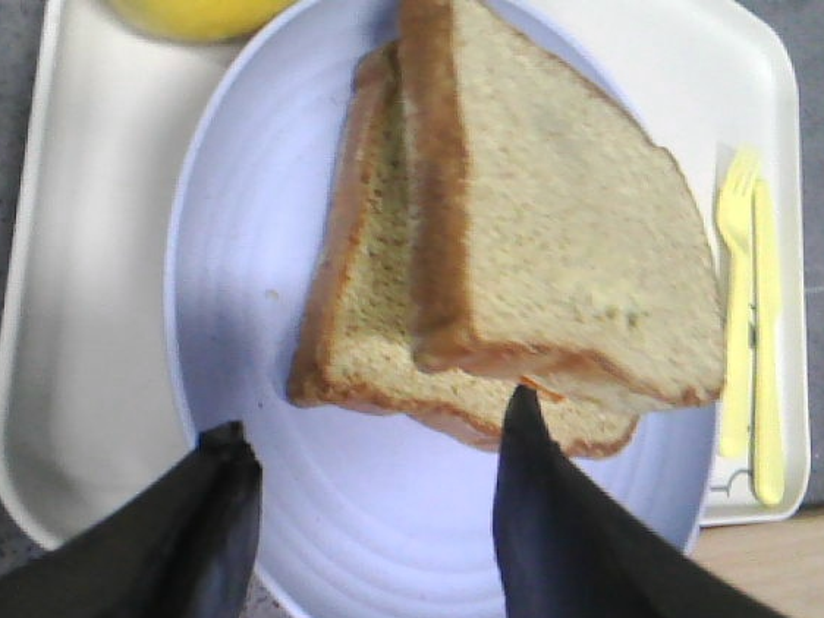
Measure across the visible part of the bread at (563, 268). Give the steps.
Actual size ≈ 10.7 cm
Endpoints: (554, 55), (569, 396)
Size in the image = √((569 − 554)² + (396 − 55)²) = 341 px
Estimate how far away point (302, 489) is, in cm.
21.4
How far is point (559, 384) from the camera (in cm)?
20.6
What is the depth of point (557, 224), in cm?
20.2
